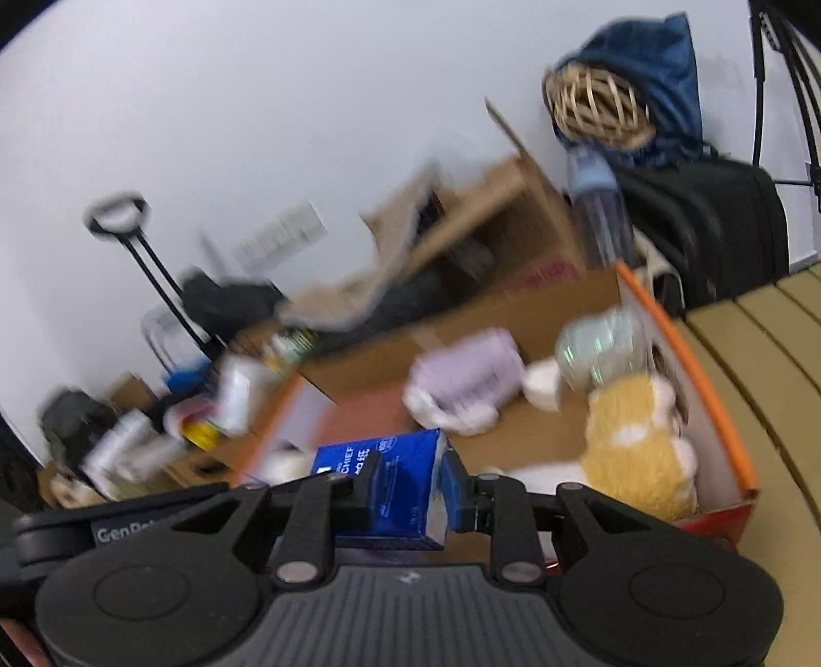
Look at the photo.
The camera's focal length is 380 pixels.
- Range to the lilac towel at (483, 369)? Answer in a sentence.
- The distance between the lens and the lilac towel at (483, 369) is 29.2 centimeters.
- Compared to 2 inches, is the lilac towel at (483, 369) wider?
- yes
